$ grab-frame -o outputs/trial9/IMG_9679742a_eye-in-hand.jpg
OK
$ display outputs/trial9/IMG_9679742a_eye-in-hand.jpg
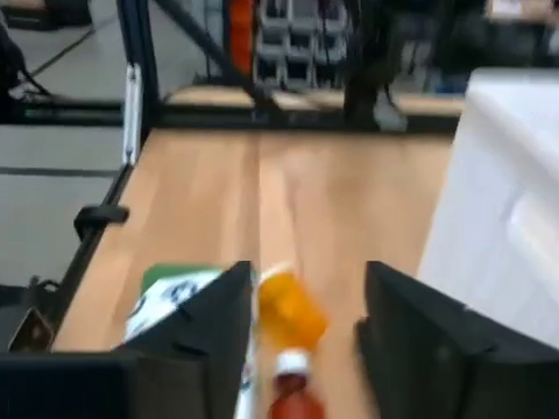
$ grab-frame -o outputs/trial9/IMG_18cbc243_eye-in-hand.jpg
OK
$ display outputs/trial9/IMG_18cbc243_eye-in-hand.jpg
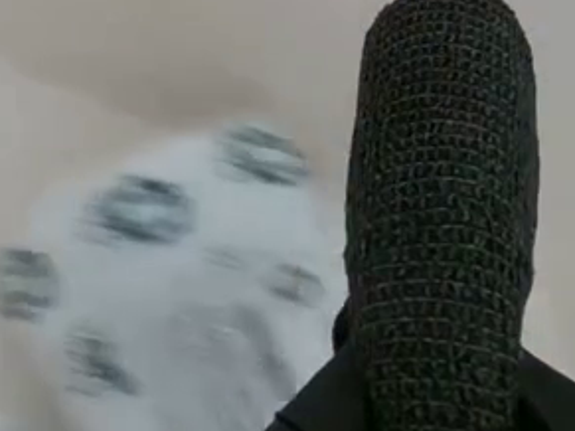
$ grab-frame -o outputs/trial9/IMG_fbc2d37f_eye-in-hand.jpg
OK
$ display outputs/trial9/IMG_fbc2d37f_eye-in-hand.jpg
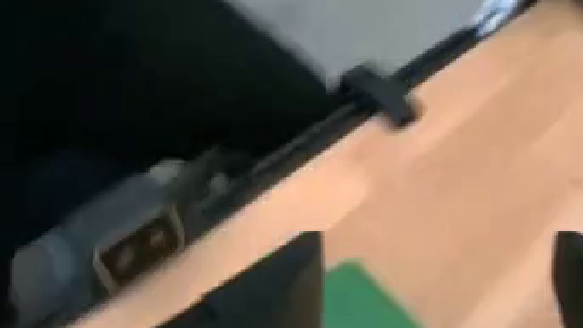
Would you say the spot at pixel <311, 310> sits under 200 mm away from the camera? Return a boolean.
True
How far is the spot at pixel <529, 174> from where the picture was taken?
355 mm.
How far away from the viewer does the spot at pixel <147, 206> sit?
278 mm.
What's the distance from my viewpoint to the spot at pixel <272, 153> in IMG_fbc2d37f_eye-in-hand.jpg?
362 mm.
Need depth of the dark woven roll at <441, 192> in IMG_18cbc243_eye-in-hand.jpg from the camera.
86 mm.
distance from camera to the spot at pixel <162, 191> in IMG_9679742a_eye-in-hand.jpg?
505 mm.
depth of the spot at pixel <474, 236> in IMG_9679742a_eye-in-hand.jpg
275 mm.
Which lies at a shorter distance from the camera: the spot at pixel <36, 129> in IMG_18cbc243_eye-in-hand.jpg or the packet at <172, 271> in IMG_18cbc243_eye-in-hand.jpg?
The packet at <172, 271> in IMG_18cbc243_eye-in-hand.jpg.
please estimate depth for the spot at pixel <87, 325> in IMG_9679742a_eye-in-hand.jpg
342 mm.
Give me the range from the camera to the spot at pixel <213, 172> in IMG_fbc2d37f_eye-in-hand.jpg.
321 mm.
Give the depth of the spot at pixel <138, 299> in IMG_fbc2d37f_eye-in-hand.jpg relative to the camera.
308 mm.
